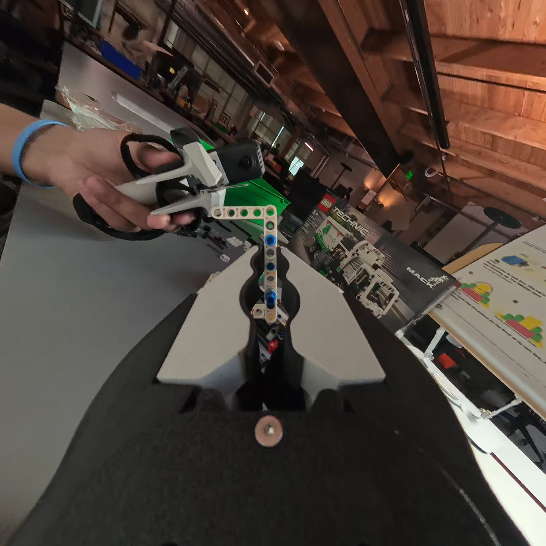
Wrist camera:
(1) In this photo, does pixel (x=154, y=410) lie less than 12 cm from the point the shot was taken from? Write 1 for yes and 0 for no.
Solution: 1
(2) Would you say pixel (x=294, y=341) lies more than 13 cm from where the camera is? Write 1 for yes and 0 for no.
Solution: 0
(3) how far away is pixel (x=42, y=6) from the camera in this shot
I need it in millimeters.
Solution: approximately 2017 mm
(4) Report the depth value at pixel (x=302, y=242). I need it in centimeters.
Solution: approximately 62 cm
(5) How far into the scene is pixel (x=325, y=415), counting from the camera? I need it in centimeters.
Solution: approximately 5 cm
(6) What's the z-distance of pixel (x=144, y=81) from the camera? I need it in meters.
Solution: approximately 2.16 m
